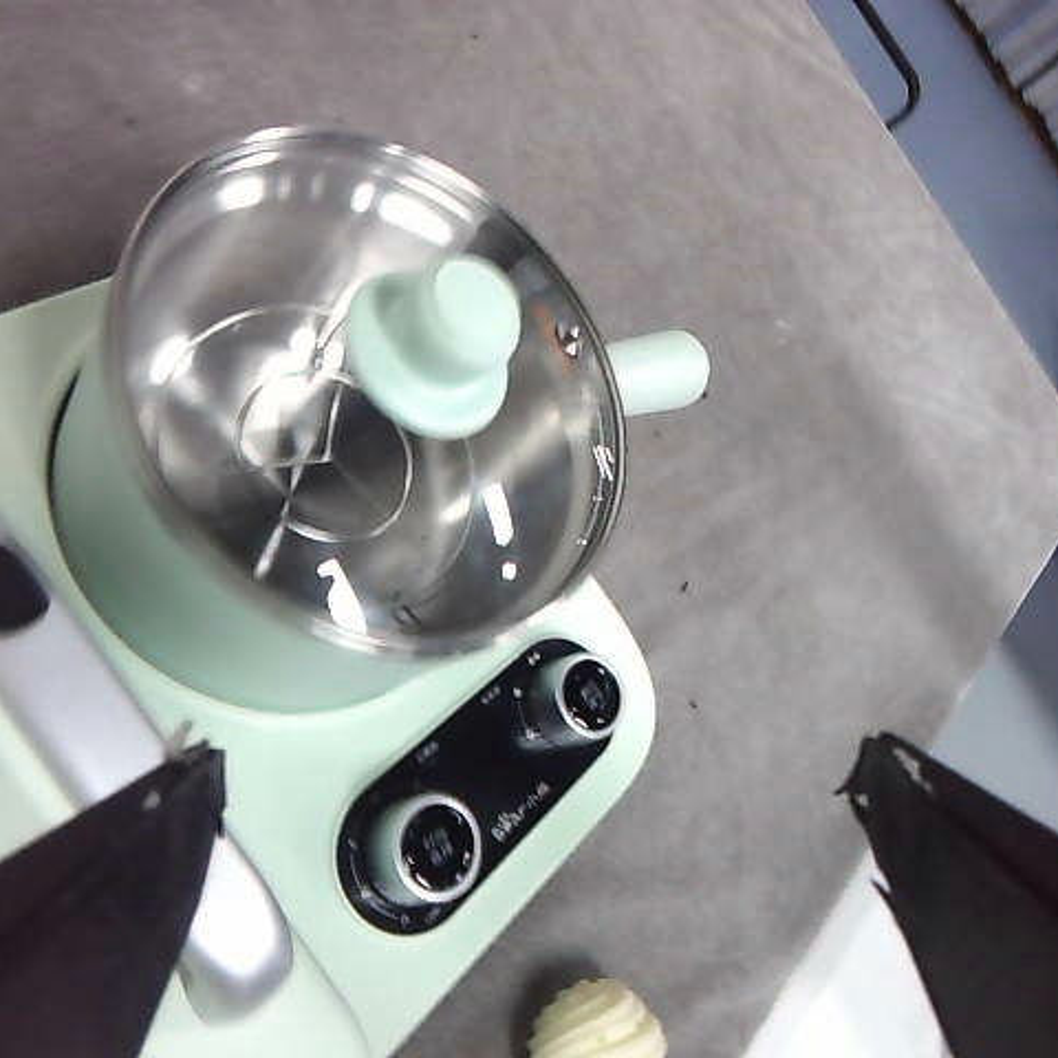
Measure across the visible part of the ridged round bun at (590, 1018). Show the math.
Actual span: about 4.9 cm
Opposite edges: (536, 1018), (655, 1018)
Span in pixels = 655 - 536 = 119 px
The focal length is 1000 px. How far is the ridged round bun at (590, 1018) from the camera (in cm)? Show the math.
Depth = focal length * actual span / span in pixels = 1000 * 4.9 / 119 = 41.2 cm
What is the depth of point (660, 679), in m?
0.495
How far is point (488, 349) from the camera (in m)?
0.255
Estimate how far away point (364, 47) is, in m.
0.525
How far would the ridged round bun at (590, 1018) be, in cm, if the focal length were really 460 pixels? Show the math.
Depth = focal length * actual span / span in pixels = 460 * 4.9 / 119 = 18.9 cm
